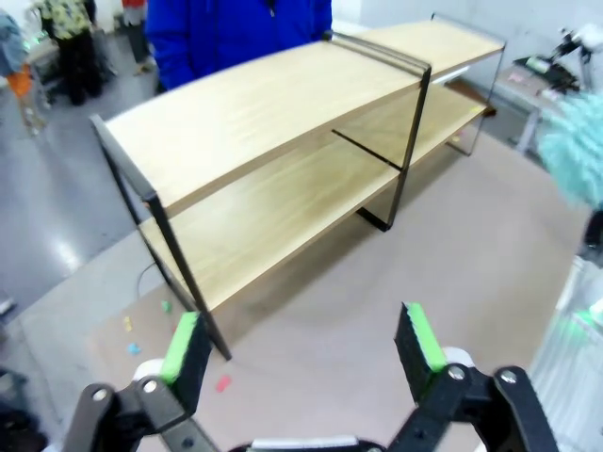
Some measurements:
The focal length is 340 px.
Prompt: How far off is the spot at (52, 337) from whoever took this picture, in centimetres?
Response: 116.9

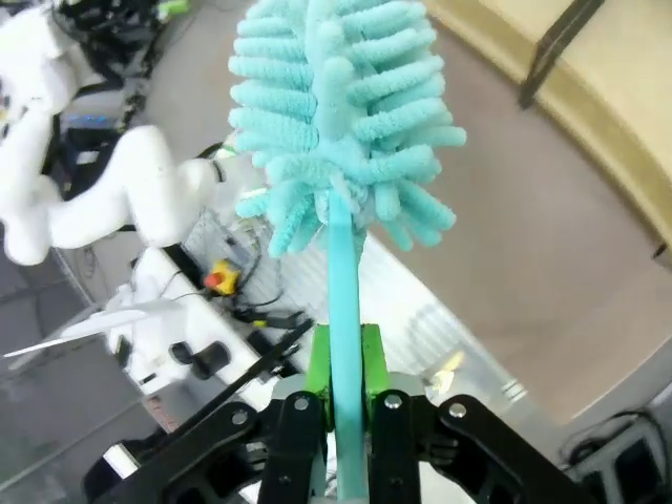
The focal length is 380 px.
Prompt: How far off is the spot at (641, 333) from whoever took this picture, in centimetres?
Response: 59.0

